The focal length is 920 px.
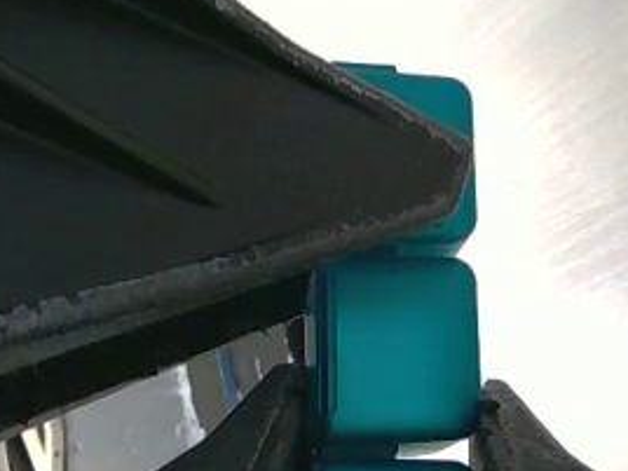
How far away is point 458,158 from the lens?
0.125 meters

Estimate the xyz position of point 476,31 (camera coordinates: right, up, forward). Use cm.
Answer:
(4.0, 4.9, 22.2)

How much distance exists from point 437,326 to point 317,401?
0.019 meters

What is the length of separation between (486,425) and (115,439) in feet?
1.577

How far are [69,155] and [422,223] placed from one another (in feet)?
0.147

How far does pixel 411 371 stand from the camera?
4.86 inches

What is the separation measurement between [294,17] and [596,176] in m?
0.147

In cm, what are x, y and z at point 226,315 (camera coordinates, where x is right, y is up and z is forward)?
(-1.5, -1.4, 15.9)

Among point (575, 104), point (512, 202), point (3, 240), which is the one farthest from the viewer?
point (512, 202)

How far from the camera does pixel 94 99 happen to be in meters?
0.113

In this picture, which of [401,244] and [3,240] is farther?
[401,244]

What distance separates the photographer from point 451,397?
4.85 inches

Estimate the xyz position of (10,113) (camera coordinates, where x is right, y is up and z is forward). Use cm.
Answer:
(-3.3, 1.3, 10.6)

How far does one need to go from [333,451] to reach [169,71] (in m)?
0.054

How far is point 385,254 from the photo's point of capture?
5.08 inches

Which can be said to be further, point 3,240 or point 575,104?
point 575,104

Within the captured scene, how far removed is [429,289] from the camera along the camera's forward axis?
127mm

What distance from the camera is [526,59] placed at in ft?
0.678

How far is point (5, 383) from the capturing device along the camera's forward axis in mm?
146

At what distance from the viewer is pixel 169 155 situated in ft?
0.369

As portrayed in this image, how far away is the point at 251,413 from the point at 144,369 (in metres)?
0.036

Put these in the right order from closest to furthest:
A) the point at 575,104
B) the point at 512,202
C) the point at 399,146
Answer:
the point at 399,146, the point at 575,104, the point at 512,202
